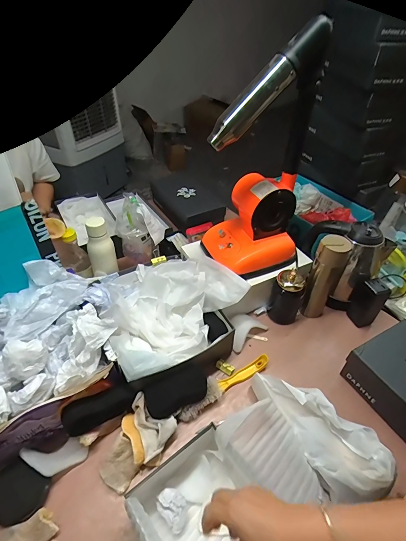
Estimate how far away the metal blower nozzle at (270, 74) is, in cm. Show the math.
Opposite edges: (332, 21), (210, 144)
Actual size ≈ 31.7 cm
Size in the image = √((332 − 210)² + (144 − 21)²) = 173 px
Focal length ≈ 310 px
Distance = focal length × actual size / size in the image = 310 × 31.7 / 173 = 56.8 cm
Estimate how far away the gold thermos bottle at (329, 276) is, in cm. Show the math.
Opposite edges: (340, 235), (308, 318)
Actual size ≈ 22.5 cm
Size in the image = √((340 − 308)² + (318 − 235)²) = 89 px
Distance = focal length × actual size / size in the image = 310 × 22.5 / 89 = 78.4 cm
